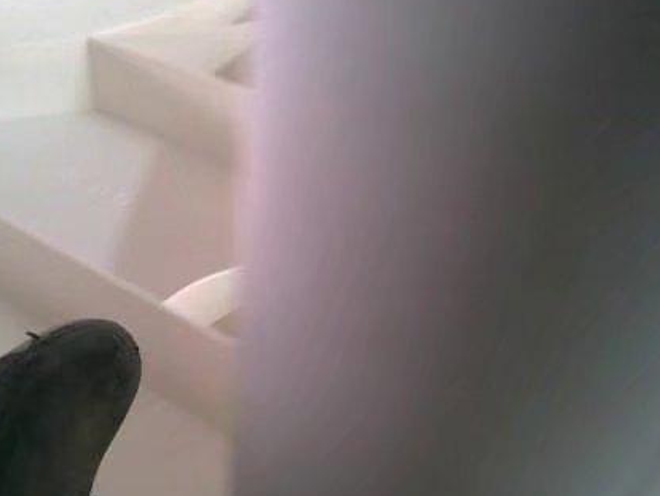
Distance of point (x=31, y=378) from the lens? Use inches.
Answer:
2.5 inches.
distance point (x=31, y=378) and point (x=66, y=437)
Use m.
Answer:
0.008 meters.
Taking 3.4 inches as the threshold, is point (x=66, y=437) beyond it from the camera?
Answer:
No.
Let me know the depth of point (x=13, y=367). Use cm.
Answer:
6.6 centimeters.
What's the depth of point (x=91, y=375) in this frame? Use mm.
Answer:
71 millimeters.
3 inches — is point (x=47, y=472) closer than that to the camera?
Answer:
Yes.
